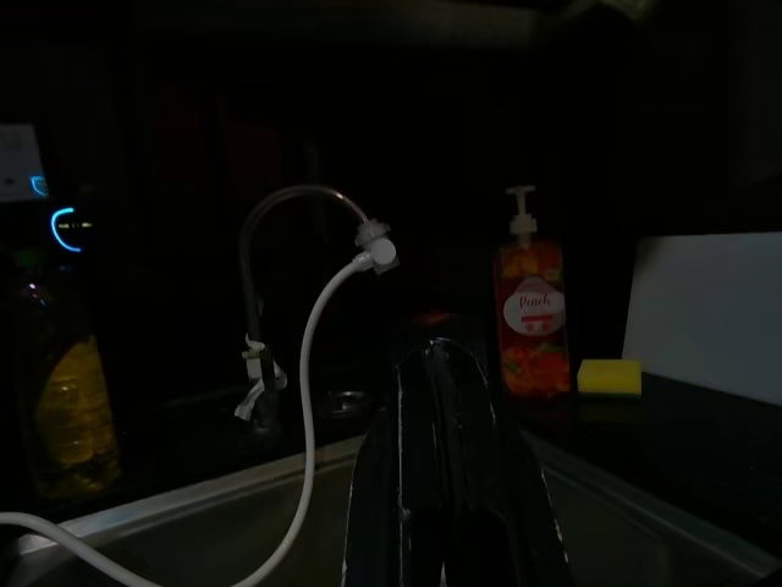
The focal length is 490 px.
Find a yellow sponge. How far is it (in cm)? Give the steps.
Position in the image: (610, 378)
Opposite edges: (608, 396), (609, 359)
Span in the image = sqrt((609 - 608)^2 + (396 - 359)^2) = 37 px
Real span: about 5.0 cm
Depth = focal length * real span / span in the image = 490 * 5.0 / 37 = 66.2 cm
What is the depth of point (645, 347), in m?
0.70
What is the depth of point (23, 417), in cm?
52.0
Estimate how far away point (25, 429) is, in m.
0.52
